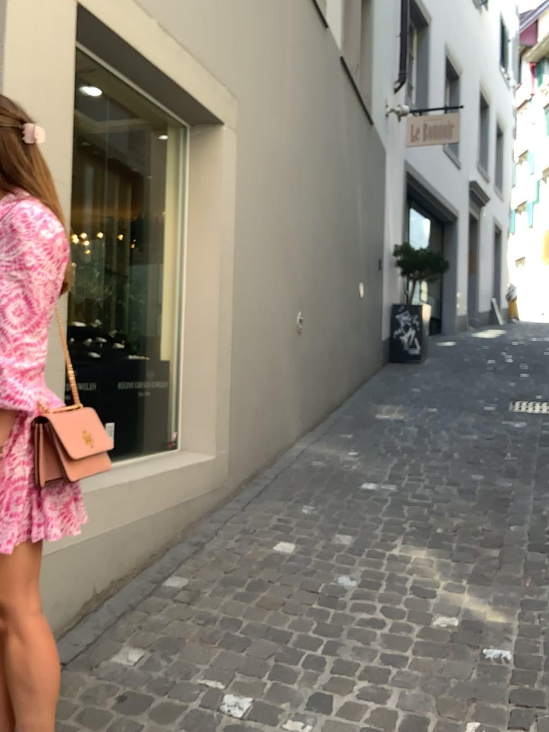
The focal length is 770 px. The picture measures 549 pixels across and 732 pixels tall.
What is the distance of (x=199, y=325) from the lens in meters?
4.00

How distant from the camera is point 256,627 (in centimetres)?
277

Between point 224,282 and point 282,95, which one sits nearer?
point 224,282

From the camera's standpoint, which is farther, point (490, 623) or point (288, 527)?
point (288, 527)

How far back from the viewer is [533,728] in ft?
7.29

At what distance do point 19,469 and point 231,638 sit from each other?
127 cm

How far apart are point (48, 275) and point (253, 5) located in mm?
3240

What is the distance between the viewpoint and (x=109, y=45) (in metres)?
3.07

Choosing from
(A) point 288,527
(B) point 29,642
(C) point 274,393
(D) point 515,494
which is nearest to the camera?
(B) point 29,642

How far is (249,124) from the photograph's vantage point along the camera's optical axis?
14.2 feet

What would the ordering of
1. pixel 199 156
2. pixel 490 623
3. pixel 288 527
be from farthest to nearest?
pixel 199 156
pixel 288 527
pixel 490 623

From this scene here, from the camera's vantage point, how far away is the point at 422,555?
3.44m

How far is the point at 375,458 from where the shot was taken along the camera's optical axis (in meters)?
4.89

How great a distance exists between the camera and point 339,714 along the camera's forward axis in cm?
228

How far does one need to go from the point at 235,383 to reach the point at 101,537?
1543mm

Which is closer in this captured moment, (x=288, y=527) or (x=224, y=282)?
(x=288, y=527)

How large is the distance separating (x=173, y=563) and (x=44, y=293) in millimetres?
1868

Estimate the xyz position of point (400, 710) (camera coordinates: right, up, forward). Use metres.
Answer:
(0.37, -1.00, 2.31)

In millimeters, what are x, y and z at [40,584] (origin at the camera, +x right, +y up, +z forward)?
(-800, -748, 2656)

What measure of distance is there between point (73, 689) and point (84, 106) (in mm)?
3128

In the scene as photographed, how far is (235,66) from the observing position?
4110 mm

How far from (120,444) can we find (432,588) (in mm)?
1926

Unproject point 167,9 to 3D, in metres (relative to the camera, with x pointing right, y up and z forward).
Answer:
(-0.47, 1.56, 3.33)
